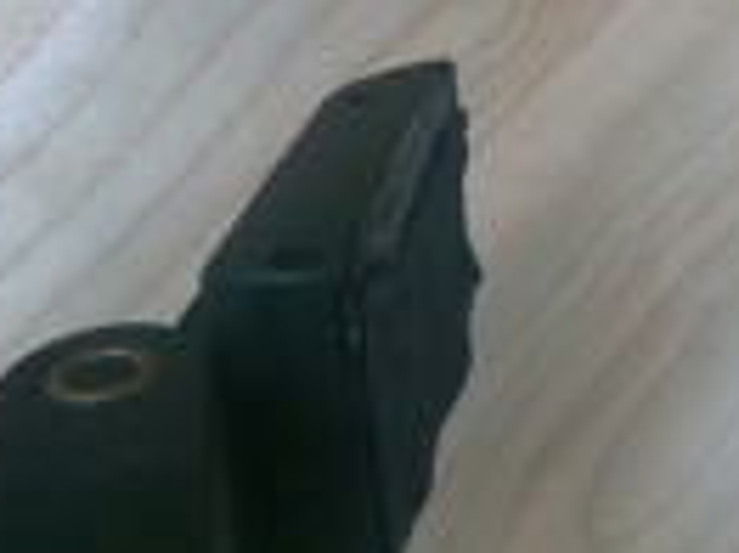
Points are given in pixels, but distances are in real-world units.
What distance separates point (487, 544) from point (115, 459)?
10.2 centimetres

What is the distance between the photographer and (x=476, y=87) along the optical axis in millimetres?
171

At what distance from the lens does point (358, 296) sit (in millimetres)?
83

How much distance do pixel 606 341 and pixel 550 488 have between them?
21 mm

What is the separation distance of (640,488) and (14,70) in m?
0.102

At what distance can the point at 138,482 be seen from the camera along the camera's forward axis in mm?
73

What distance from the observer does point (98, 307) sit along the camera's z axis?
0.580 ft

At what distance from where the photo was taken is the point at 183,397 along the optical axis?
0.261 feet

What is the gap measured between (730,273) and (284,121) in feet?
0.214

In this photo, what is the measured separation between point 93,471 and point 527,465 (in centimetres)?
10.2

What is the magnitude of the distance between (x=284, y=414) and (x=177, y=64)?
10.2cm

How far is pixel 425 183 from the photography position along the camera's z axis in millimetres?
98

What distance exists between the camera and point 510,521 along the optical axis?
16.9 centimetres

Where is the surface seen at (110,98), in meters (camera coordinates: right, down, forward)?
(-0.034, -0.025, 0.178)

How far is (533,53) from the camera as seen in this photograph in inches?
6.71

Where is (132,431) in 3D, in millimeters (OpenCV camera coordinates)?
(-13, 9, 77)

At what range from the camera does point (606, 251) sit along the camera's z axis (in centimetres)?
16.8

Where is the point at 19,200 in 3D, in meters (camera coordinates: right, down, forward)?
(-0.045, -0.011, 0.179)
